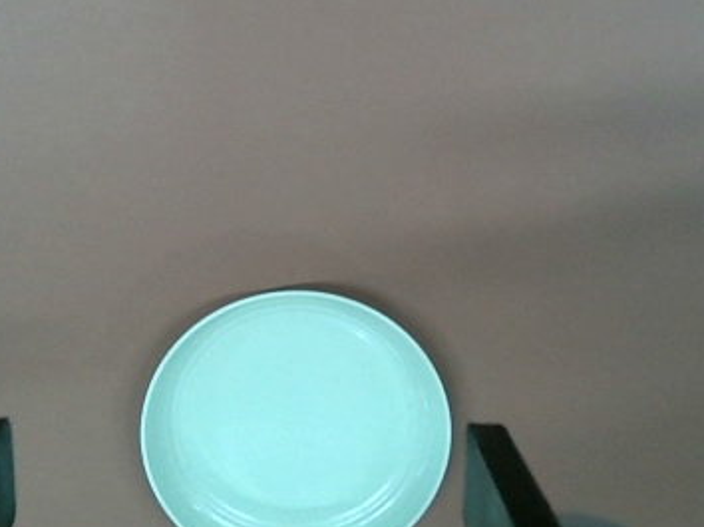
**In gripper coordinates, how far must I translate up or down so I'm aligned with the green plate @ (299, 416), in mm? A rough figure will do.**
down 150

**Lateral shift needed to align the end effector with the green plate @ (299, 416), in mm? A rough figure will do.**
right 15

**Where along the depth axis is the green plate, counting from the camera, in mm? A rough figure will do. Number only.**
511

